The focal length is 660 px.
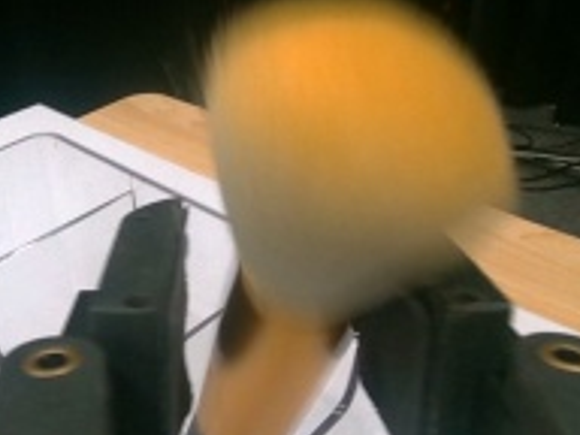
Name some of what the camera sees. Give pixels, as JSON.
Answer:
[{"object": "brush", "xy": [354, 152]}]

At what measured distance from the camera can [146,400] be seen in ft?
0.249

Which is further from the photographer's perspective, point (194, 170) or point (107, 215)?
point (194, 170)

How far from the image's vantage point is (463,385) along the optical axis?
7.8 cm

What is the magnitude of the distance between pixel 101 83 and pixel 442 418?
1.187 m

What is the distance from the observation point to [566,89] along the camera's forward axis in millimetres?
1966

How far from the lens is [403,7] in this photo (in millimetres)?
1414

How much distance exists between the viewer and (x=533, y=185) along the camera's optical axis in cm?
175.2

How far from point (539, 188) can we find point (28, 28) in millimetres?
1290

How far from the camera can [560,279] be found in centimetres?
34.3

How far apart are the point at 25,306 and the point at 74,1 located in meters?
1.014

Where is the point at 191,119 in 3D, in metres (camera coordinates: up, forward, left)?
(0.073, 0.484, 0.074)

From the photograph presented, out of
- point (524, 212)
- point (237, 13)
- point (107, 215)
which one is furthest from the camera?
point (524, 212)

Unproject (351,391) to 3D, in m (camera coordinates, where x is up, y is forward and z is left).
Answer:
(-0.035, 0.134, -0.012)

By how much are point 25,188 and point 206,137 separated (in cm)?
26.5

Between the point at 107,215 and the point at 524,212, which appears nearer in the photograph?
the point at 107,215

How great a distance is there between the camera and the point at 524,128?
6.618 feet

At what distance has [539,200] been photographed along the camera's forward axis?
1.691 metres
